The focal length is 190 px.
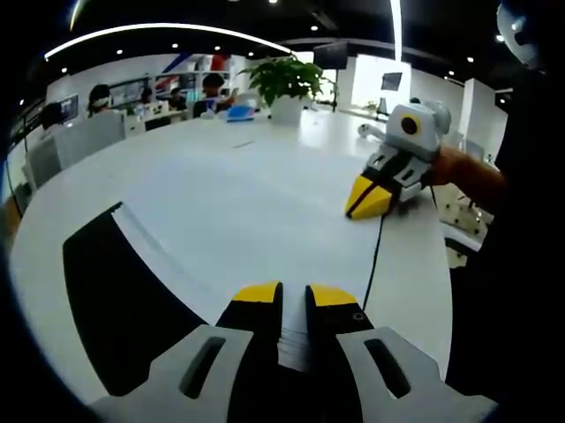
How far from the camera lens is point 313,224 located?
0.183m

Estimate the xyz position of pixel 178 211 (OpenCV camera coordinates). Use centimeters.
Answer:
(-12.5, 0.6, 18.1)

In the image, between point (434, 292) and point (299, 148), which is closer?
point (434, 292)

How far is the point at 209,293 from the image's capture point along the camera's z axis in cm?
11.0

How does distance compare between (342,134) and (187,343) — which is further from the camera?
(342,134)

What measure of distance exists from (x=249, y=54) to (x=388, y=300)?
7.103 meters

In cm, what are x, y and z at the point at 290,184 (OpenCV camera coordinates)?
(-0.1, -2.9, 25.1)

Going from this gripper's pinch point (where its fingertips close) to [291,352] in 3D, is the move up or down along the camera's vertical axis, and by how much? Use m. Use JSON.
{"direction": "down", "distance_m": 0.032}

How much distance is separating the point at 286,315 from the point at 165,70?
5620 millimetres

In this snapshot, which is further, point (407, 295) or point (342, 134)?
point (342, 134)

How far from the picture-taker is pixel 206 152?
0.362 m

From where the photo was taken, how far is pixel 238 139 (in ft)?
1.525

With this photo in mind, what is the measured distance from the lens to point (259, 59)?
4.904m

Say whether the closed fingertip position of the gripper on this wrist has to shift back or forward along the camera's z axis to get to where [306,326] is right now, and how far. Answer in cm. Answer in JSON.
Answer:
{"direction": "back", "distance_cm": 2.7}

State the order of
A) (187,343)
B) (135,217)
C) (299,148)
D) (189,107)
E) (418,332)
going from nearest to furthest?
(187,343) < (418,332) < (135,217) < (299,148) < (189,107)

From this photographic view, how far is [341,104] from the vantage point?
14.435 ft

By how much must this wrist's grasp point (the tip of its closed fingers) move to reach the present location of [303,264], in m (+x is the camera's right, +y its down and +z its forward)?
(0.012, -0.005, 0.016)

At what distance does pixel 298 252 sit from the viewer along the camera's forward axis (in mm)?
150

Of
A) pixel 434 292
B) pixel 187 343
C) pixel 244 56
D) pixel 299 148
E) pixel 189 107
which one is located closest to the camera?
pixel 187 343

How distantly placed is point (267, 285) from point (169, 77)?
5.271m

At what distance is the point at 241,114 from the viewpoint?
771 millimetres

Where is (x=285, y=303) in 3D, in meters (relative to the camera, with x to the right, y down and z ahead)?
(-0.004, 0.064, 0.111)

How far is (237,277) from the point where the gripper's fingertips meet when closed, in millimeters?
36

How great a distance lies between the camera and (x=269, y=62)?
57.0cm

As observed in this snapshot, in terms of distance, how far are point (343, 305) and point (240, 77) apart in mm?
6555

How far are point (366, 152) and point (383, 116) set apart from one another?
3044 mm

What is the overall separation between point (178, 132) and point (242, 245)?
26.23 inches
